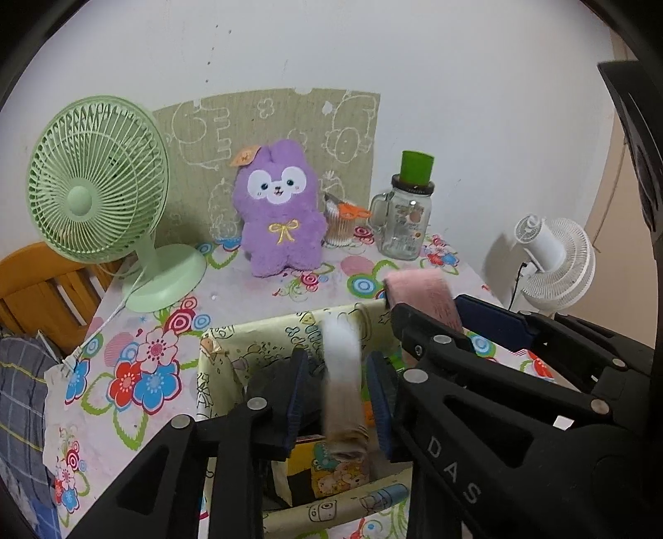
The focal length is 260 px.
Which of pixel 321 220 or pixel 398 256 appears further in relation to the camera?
pixel 398 256

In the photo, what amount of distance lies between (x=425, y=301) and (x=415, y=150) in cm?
44.0

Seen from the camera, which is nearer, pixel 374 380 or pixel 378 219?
pixel 374 380

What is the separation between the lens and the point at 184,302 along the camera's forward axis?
0.343 m

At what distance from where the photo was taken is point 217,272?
40.0 cm

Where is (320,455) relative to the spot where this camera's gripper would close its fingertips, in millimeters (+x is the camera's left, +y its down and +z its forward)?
(9, 78, 18)

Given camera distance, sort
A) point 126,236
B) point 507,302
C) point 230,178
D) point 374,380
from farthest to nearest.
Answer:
point 507,302, point 230,178, point 126,236, point 374,380

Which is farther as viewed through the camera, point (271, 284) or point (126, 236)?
point (271, 284)

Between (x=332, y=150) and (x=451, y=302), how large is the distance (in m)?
0.390

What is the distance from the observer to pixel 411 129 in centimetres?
41.5

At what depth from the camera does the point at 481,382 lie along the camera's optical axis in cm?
6.3

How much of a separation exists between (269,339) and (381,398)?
146 mm

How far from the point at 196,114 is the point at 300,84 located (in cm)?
18.4

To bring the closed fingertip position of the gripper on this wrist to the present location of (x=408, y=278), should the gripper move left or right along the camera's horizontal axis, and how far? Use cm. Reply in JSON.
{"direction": "right", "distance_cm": 4.4}

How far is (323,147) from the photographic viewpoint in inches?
16.21

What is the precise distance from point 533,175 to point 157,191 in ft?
2.936

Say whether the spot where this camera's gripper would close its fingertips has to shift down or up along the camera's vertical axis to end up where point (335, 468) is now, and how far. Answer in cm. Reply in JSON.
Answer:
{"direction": "down", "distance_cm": 9.3}

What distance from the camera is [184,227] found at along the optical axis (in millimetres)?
437

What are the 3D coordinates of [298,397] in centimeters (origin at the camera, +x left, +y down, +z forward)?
(1.3, 3.8, 8.5)

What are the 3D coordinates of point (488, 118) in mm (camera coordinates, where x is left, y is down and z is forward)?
(-360, -399, 411)

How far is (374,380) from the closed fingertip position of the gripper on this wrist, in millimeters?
42

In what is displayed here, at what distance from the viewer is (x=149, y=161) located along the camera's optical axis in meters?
0.191

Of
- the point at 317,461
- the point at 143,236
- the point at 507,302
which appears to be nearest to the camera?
the point at 317,461

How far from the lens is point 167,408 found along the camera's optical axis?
21.9 cm

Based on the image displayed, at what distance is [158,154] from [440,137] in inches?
20.01

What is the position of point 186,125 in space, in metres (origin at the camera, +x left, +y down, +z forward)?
(0.254, -0.282, 0.314)

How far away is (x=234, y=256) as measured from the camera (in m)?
0.435
